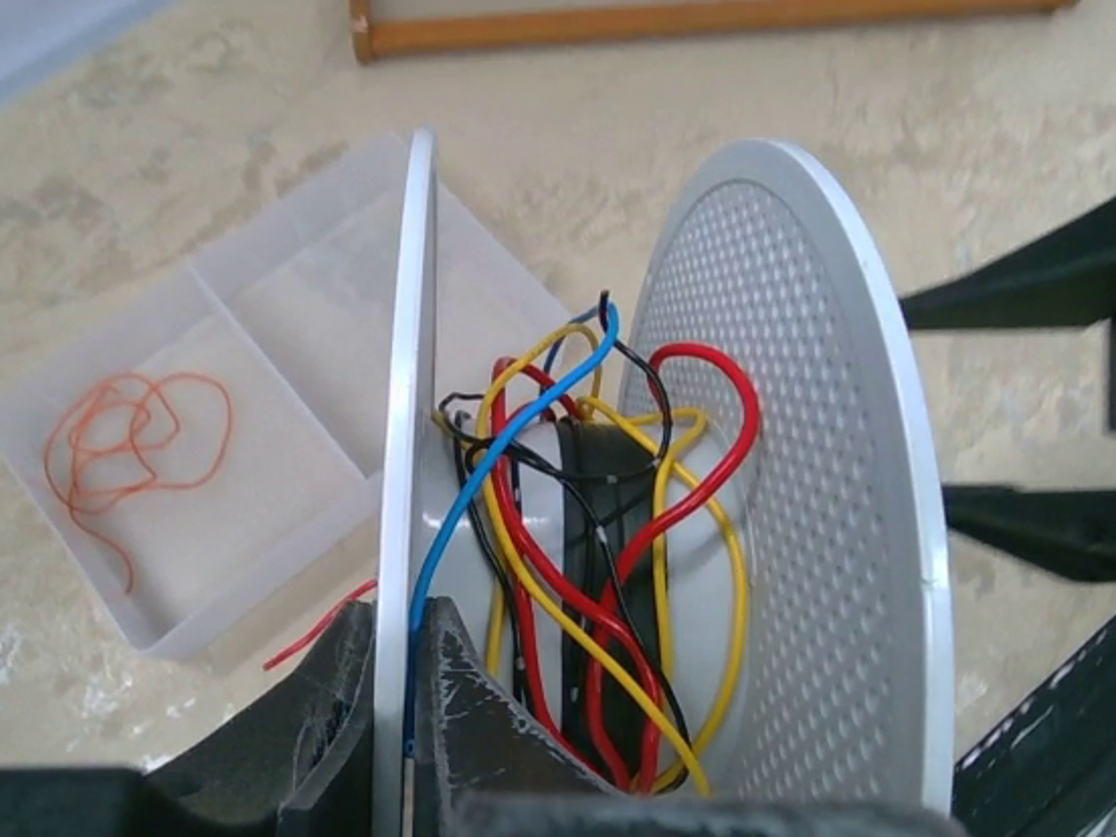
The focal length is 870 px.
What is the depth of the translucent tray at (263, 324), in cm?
50.8
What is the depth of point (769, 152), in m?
0.150
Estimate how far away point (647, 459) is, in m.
0.167
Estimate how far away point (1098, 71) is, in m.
0.587
